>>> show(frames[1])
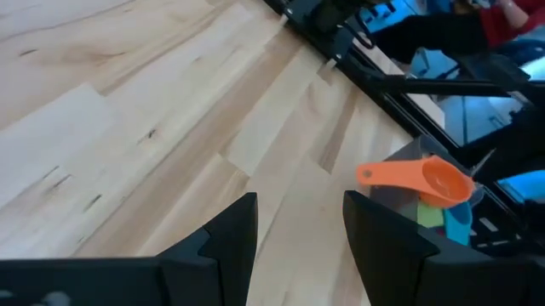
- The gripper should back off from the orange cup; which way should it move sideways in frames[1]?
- left
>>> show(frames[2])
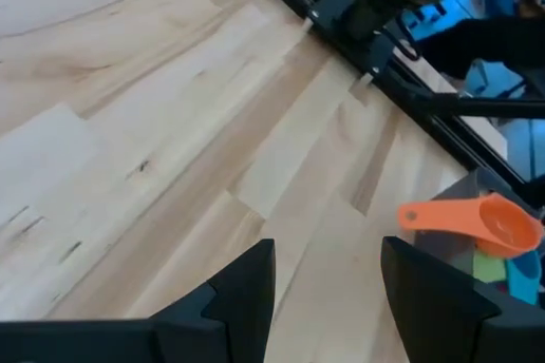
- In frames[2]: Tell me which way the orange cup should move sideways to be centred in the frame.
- left
